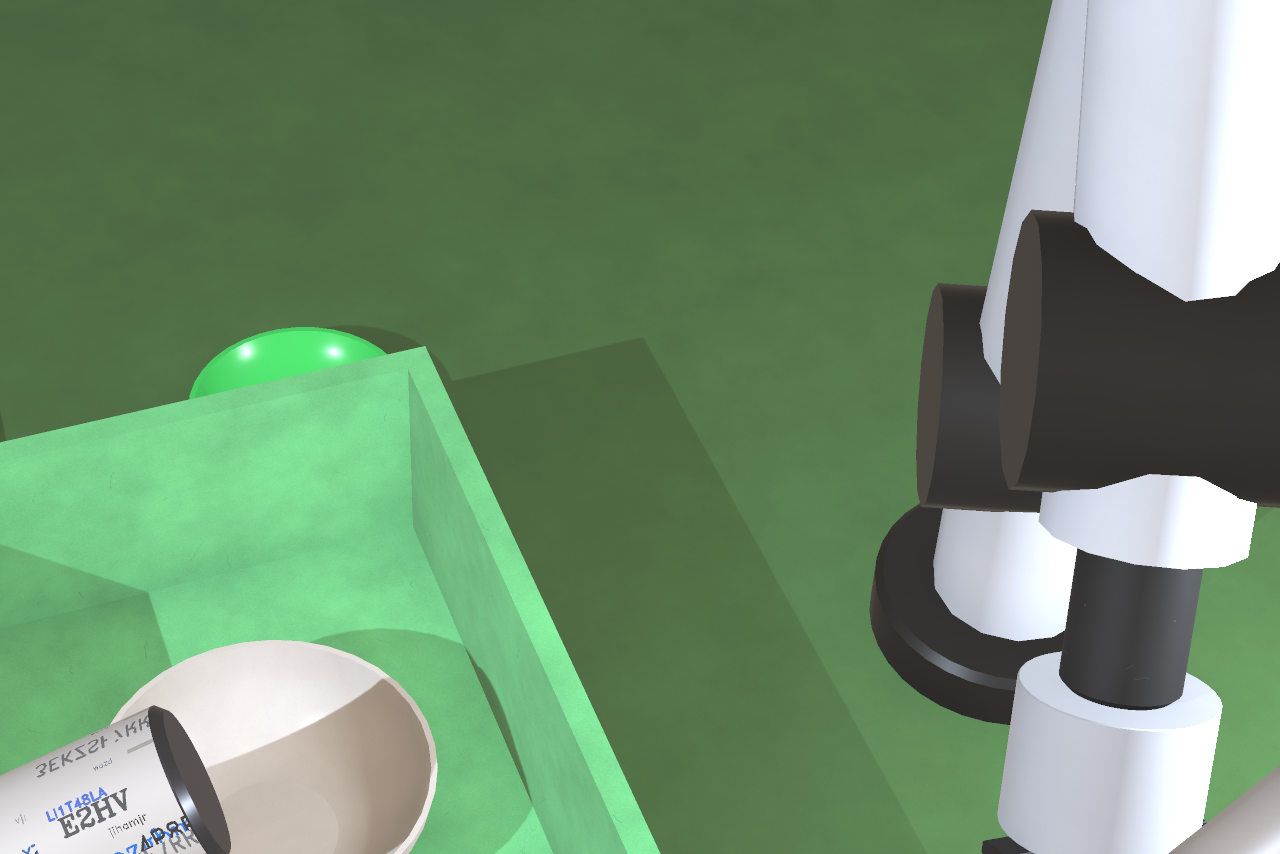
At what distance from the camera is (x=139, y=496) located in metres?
1.29

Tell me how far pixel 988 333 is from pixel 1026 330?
19.9cm

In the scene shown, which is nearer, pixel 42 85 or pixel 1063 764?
pixel 1063 764

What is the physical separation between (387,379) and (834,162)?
1.404ft

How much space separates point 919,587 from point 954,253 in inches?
12.04

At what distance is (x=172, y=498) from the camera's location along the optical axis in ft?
4.26

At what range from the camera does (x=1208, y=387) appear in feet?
3.09

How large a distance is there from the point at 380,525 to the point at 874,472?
0.899ft

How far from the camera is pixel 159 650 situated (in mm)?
1314

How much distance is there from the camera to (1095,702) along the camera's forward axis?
1014mm

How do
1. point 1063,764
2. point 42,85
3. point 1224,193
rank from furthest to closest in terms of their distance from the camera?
point 42,85, point 1063,764, point 1224,193

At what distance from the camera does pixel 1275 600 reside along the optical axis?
1.37 m

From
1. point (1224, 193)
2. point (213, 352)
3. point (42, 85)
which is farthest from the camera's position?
point (42, 85)

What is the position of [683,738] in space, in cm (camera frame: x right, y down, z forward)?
(2.2, 15.5, 129.1)

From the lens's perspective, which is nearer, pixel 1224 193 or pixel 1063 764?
pixel 1224 193

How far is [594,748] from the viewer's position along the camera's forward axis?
3.720ft

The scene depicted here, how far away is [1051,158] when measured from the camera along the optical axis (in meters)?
1.06

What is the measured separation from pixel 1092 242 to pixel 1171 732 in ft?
0.63

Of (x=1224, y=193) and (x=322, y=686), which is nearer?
(x=1224, y=193)

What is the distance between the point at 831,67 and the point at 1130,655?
2.488ft

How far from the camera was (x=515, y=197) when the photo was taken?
158.0 cm

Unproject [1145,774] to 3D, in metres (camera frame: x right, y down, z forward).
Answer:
(0.195, 0.134, 0.999)

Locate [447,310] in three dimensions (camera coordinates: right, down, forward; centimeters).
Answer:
(-11.2, -6.8, 150.6)
